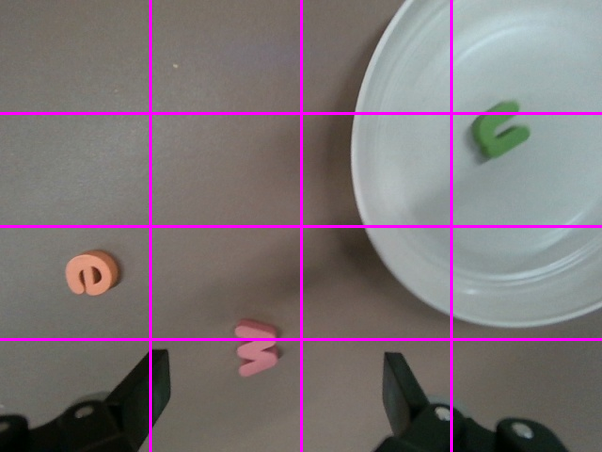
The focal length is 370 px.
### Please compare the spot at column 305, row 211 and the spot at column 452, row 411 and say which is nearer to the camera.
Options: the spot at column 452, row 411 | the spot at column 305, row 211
the spot at column 452, row 411

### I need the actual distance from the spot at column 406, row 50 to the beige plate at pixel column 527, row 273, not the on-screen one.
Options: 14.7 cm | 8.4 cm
14.7 cm

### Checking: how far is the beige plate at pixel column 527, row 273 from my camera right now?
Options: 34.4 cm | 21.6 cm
21.6 cm

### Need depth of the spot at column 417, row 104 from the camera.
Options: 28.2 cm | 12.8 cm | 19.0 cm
19.0 cm

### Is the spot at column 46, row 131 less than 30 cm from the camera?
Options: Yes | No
Yes

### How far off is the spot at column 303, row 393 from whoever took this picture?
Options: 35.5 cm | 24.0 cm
24.0 cm

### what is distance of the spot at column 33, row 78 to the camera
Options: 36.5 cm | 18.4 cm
18.4 cm

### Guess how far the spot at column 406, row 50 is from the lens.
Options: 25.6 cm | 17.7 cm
17.7 cm

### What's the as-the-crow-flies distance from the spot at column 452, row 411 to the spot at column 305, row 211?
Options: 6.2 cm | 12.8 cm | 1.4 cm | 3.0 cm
12.8 cm

